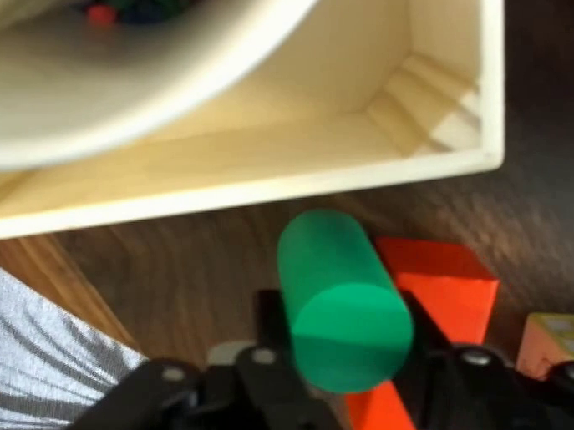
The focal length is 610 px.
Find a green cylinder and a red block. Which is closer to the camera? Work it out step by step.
Green cylinder: at (347, 312), depth ≈ 14.2 cm
Red block: at (436, 270), depth ≈ 16.9 cm
Comparison: 14.2 < 16.9
Closer: green cylinder
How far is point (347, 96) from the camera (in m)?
0.175
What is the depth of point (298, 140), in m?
0.154
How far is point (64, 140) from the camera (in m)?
0.069
